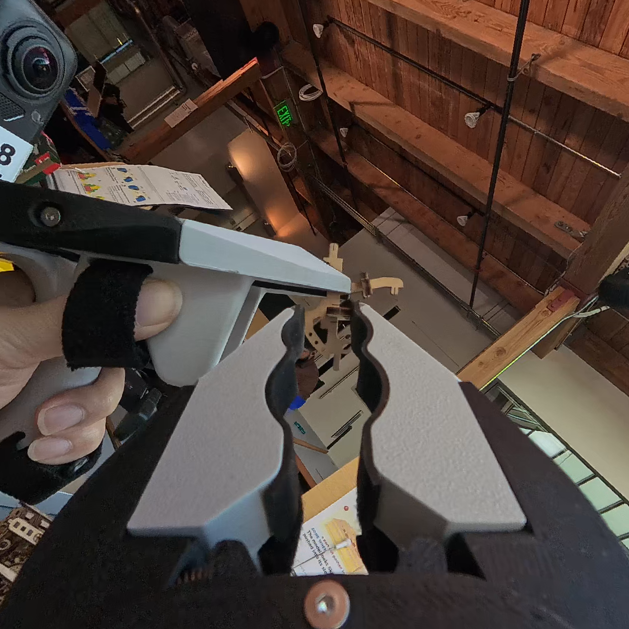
The camera's distance to point (106, 502) comes out to 0.2 feet.
The camera is separated from point (545, 331) by 9.1 feet.
By my estimate, point (467, 461) is 0.2 feet from the camera.
